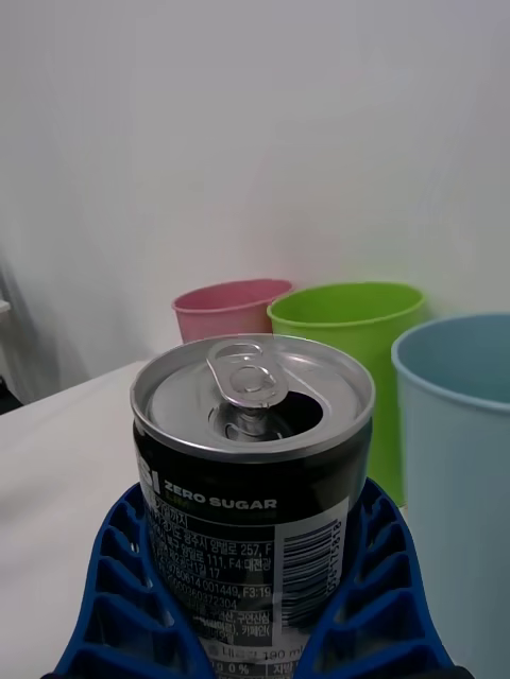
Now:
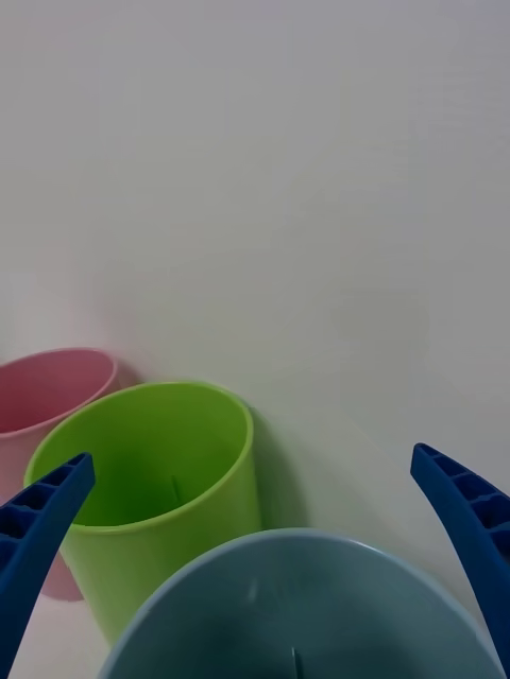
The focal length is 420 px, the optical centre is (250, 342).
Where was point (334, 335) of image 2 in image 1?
[492, 207]
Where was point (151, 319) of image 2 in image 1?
[324, 241]
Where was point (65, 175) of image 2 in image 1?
[262, 142]
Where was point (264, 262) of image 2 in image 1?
[438, 167]
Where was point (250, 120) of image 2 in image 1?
[439, 70]
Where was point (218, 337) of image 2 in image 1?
[388, 238]
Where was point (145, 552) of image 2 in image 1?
[370, 346]
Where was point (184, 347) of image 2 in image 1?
[353, 256]
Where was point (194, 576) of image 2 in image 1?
[424, 332]
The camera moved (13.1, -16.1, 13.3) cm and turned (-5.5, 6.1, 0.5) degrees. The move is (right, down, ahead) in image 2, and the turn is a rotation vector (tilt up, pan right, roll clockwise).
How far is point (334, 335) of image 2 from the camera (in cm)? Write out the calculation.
Same point in image 1: (492, 207)
Lens distortion: small
With the camera's turn undone = (492, 207) rotated by (5.5, -6.1, -0.5) degrees = (442, 168)
Disparity in y = 168 - 335 = -167 px
Pixels from centre = 168 - 342 = -174 px
Depth = (focal length × move down - pixels from centre × move ahead) / disparity = (420 × (-16.1) - (-174) × 13.3) / (-167) = (-6762 - (-2314.2)) / (-167) = -4447.8 / (-167) = 26.6 cm
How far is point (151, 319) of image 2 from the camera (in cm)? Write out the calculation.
Same point in image 1: (324, 241)
Lens distortion: small
With the camera's turn undone = (324, 241) rotated by (5.5, -6.1, -0.5) degrees = (279, 198)
Disparity in x = 279 - 151 = 128 px
Pixels from centre = 279 - 250 = 29 px
Depth = (focal length × move right - pixels from centre × move ahead) / disparity = (420 × 13.1 - 29 × 13.3) / 128 = (5502 - 385.7) / 128 = 5116.3 / 128 = 40.0 cm
